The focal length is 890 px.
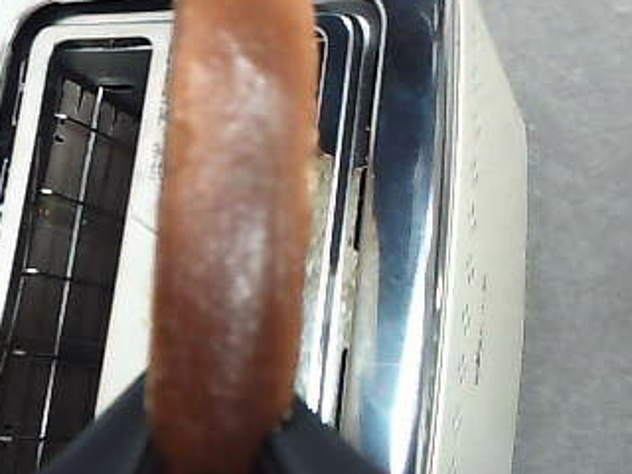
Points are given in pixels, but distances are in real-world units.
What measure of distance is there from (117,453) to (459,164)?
0.153 m

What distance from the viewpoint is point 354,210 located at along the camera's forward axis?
8.92 inches

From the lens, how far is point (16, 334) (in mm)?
267

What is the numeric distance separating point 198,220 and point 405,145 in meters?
0.137

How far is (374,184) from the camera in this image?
22.6cm

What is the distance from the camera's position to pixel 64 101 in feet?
0.921

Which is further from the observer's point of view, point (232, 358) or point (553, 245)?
point (553, 245)

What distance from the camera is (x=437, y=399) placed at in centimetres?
22.1

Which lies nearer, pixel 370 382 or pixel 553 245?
pixel 370 382

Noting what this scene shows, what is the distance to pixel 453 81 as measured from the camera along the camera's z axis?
23.1cm

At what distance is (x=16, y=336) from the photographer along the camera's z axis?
0.877ft

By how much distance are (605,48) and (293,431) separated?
0.336 m

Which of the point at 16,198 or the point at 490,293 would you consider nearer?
the point at 16,198

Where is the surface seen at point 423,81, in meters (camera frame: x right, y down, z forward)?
(0.027, -0.039, 0.227)

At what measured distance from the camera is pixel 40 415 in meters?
0.277

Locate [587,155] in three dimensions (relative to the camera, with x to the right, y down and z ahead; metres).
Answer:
(0.112, -0.035, 0.391)

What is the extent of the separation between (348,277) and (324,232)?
0.013 meters
